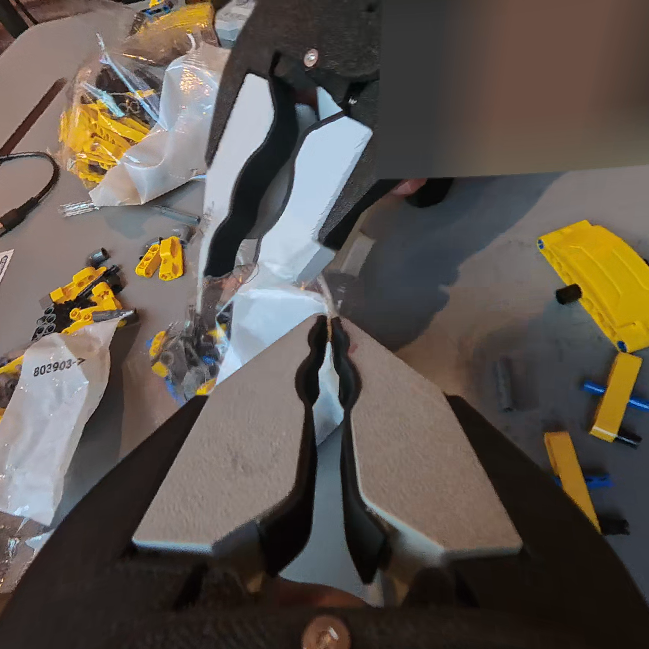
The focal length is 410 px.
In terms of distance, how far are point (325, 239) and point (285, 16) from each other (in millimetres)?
84

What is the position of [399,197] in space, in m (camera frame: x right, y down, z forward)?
(0.046, -0.076, 0.256)

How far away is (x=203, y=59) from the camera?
0.906ft

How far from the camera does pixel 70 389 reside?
7.79 inches

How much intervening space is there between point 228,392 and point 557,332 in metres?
0.157

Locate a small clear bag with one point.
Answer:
[266,314]

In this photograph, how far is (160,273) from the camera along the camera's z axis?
0.263 m

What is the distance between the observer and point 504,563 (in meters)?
0.059

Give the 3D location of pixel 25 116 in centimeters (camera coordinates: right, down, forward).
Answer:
(-31.6, -21.5, 45.5)

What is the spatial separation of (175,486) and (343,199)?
0.109m

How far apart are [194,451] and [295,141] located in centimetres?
14.2

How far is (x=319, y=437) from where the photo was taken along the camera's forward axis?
17.9cm

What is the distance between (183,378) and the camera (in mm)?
190

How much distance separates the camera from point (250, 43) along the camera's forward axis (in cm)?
17.3

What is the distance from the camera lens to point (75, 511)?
67 mm
